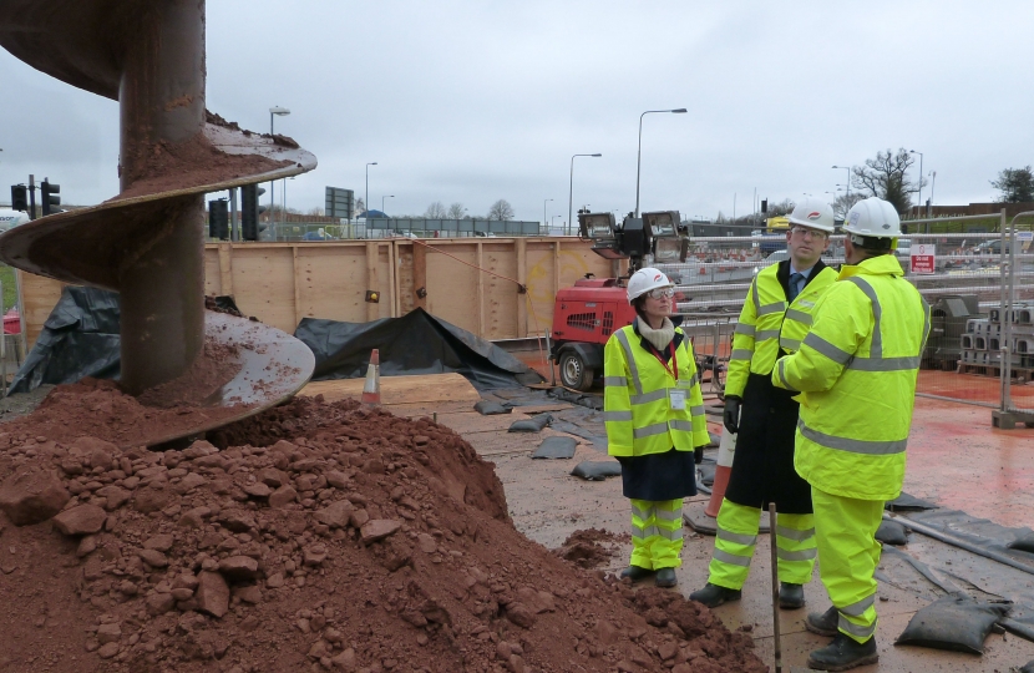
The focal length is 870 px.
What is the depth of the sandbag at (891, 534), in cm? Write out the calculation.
Opposite edges: (875, 533), (908, 532)
Physical size ≈ 21.3 cm
Size in the image = sqrt((908 - 875)^2 + (533 - 532)^2) = 33 px
Distance = focal length * physical size / size in the image = 870 * 21.3 / 33 = 561.5 cm
